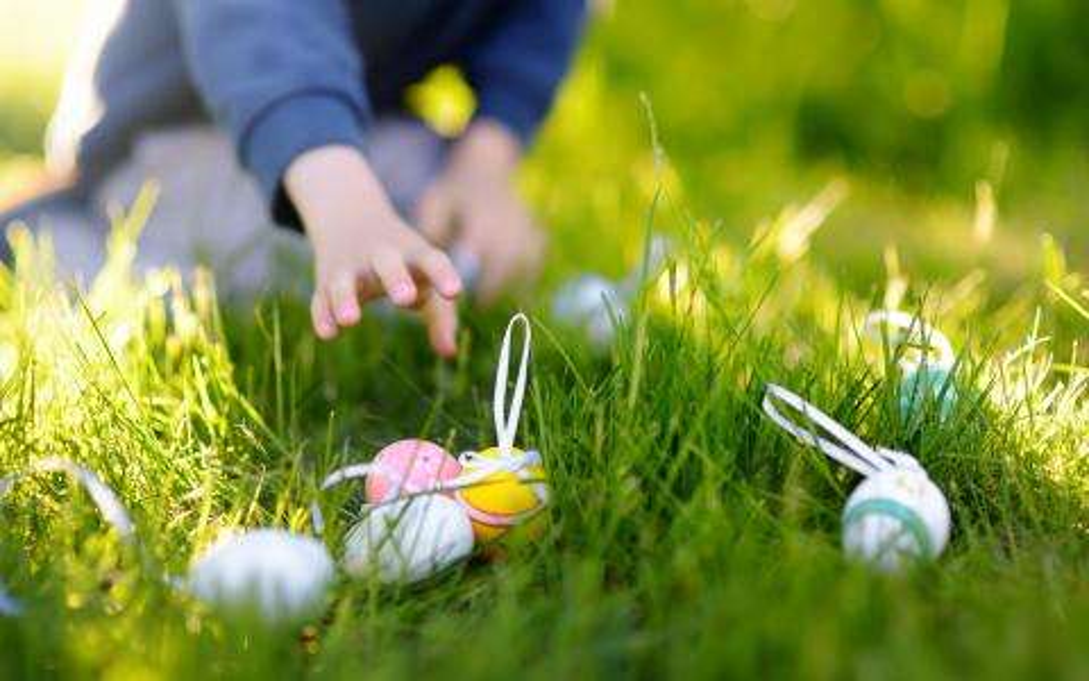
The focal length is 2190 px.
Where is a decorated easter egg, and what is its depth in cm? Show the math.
Pixel: (264, 575)
Edge pixels: (189, 575), (332, 575)
Span in the image = 332 - 189 = 143 px
Real span ≈ 5.1 cm
Depth = focal length × real span / span in the image = 2190 × 5.1 / 143 = 78.1 cm
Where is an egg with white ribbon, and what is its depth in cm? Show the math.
Pixel: (881, 495)
Edge pixels: (777, 387), (935, 557)
Span in the image = √((935 - 777)² + (557 - 387)²) = 232 px
Real span ≈ 8.7 cm
Depth = focal length × real span / span in the image = 2190 × 8.7 / 232 = 82.1 cm
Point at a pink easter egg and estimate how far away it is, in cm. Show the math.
Pixel: (409, 471)
Edge pixels: (366, 486), (457, 459)
Span in the image = √((457 - 366)² + (486 - 459)²) = 95 px
Real span ≈ 3.8 cm
Depth = focal length × real span / span in the image = 2190 × 3.8 / 95 = 87.6 cm
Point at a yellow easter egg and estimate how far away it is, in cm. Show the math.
Pixel: (502, 493)
Edge pixels: (473, 523), (538, 459)
Span in the image = √((538 - 473)² + (523 - 459)²) = 91 px
Real span ≈ 3.6 cm
Depth = focal length × real span / span in the image = 2190 × 3.6 / 91 = 86.6 cm
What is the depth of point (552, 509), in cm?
86.7
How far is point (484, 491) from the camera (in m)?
0.865
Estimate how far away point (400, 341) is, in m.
1.151
